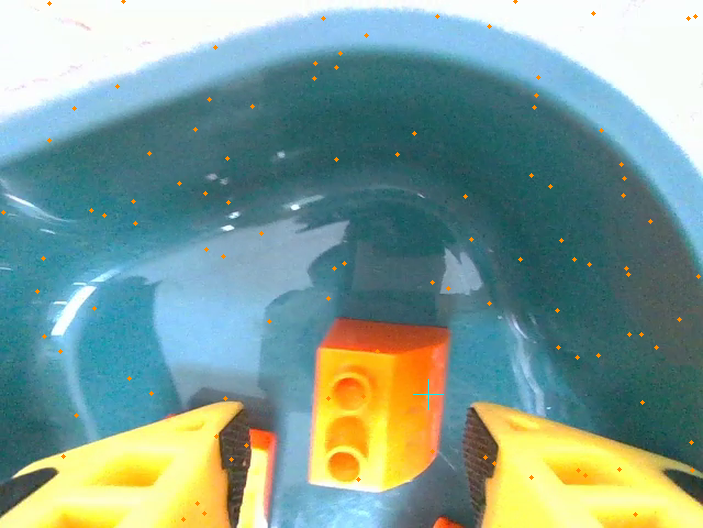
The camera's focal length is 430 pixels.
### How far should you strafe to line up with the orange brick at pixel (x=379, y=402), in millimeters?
Right 5 millimeters.

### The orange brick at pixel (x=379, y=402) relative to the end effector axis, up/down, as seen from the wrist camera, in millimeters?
Up 6 millimeters.

